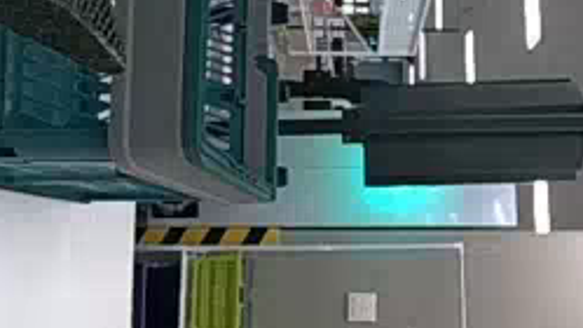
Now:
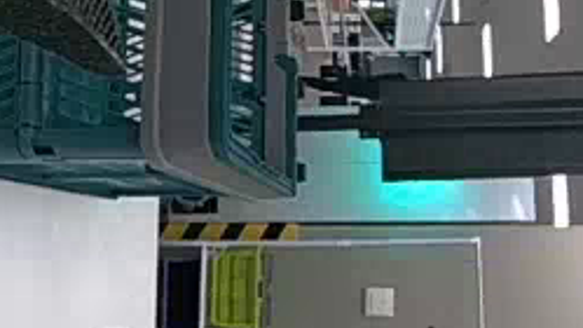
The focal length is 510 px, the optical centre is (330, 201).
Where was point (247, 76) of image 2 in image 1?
[226, 78]
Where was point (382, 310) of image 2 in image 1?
[365, 315]
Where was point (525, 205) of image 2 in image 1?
[507, 210]
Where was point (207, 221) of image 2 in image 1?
[187, 226]
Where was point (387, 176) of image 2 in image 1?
[369, 181]
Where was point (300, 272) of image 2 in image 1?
[282, 278]
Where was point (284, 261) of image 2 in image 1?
[266, 266]
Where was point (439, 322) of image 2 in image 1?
[420, 327]
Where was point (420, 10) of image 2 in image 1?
[403, 15]
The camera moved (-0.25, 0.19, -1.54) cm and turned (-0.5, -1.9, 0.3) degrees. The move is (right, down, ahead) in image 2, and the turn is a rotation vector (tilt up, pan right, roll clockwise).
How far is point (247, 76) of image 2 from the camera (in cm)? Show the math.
In image 1: (226, 78)
Lens distortion: small
Corrected for the turn = (226, 78) rotated by (0.5, 1.9, -0.3) degrees = (243, 75)
Shift in x = 243 - 247 = -4 px, too small to triangulate
Estimated depth ≈ 65.0 cm
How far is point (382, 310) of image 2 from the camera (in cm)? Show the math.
In image 1: (365, 315)
Lens distortion: small
Corrected for the turn = (365, 315) rotated by (0.5, 1.9, -0.3) degrees = (383, 310)
Shift in x = 383 - 382 = 1 px, too small to triangulate
Estimated depth ≈ 229.5 cm
